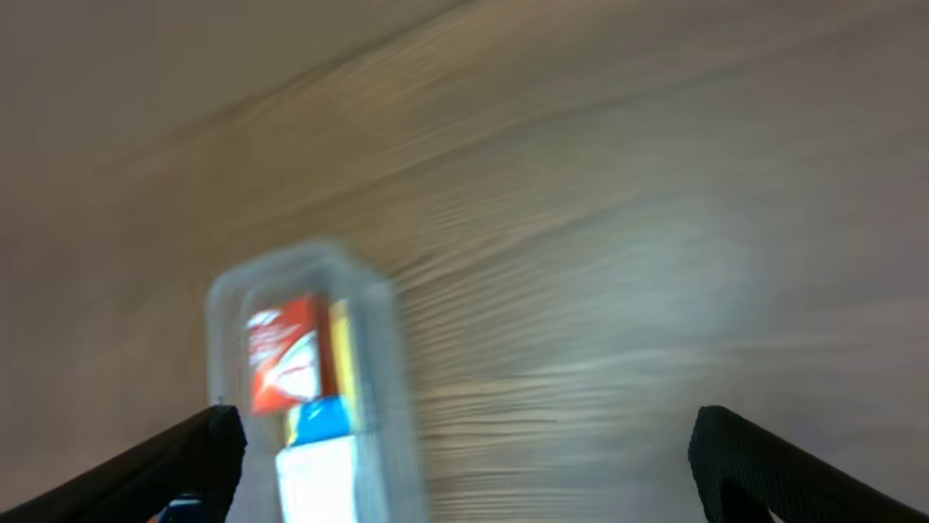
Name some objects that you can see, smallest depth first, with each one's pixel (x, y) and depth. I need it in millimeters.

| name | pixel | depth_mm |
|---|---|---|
| red and white packet | [283, 353] | 398 |
| clear plastic container | [388, 484] | 409 |

